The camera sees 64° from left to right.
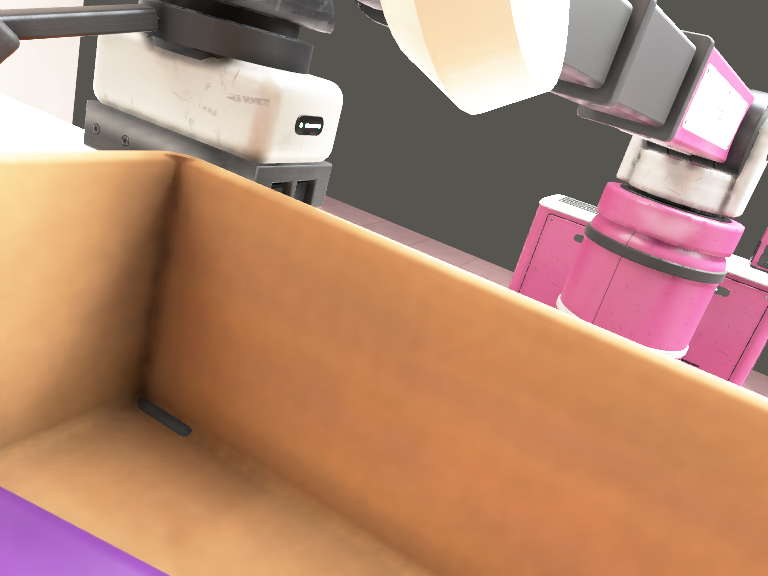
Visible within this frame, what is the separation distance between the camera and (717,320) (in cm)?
117.0

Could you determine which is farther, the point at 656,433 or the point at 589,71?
the point at 589,71

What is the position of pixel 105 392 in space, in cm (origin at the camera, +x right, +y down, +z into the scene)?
(-10.5, 3.9, 23.3)

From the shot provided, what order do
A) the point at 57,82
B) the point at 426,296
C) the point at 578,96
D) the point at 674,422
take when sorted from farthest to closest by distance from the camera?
the point at 57,82, the point at 578,96, the point at 426,296, the point at 674,422

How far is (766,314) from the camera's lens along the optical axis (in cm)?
113.4

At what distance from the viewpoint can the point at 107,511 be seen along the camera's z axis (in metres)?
0.194

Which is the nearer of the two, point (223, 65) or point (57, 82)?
point (223, 65)

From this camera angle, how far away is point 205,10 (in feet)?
0.742

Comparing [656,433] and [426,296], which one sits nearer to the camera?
[656,433]

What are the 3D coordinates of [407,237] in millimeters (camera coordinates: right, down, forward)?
(131, -281, 3424)

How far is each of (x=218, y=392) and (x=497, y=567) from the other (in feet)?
0.380

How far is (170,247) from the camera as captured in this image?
0.750 feet

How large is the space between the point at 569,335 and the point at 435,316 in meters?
0.039

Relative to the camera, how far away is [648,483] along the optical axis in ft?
0.539

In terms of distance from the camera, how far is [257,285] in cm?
21.3

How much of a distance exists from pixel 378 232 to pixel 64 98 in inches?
63.60

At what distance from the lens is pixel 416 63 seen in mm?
203

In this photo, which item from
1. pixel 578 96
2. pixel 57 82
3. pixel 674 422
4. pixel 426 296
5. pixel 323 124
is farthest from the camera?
pixel 57 82

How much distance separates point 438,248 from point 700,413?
3250 millimetres

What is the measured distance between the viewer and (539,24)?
0.195 m

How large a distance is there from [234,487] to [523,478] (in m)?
0.103

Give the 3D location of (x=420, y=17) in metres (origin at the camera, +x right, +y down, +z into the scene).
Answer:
(0.010, -0.076, 0.174)

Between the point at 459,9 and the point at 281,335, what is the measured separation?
4.60 inches
